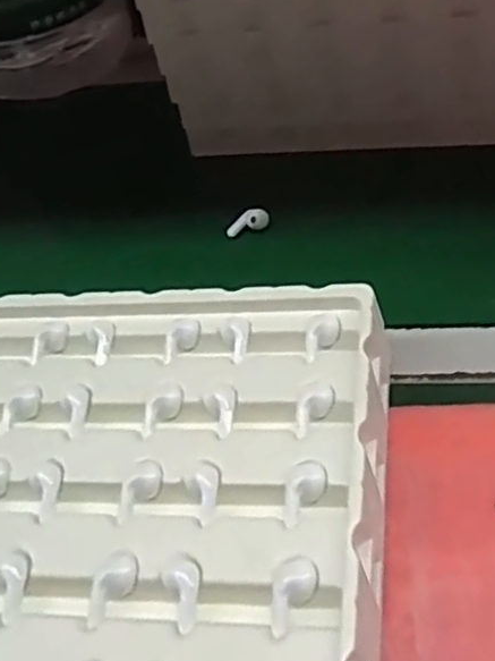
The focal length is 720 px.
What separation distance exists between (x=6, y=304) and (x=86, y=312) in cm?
5.2

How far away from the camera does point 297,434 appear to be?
14.51 inches

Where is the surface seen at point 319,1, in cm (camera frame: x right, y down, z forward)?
(5.0, -23.0, 47.6)

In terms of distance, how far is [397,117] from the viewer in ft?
1.745

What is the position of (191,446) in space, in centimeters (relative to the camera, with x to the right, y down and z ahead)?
(-2.6, 5.6, 37.9)

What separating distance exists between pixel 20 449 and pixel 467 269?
0.372 meters

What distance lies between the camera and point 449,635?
0.342 metres

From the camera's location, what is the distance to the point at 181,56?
1.731ft

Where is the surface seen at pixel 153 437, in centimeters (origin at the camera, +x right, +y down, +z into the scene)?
(-4.7, 5.3, 39.0)

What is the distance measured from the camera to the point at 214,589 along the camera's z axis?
13.12 inches

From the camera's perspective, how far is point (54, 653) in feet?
1.090

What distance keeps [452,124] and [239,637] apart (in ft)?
1.266

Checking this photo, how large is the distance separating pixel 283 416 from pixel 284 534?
0.062m

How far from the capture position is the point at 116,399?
410 millimetres

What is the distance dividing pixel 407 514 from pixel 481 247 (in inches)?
11.19

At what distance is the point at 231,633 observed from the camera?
1.053 ft

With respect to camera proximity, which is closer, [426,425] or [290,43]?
[426,425]

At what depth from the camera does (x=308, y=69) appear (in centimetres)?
51.7

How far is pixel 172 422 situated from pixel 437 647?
0.553 feet

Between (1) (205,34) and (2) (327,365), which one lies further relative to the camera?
(1) (205,34)
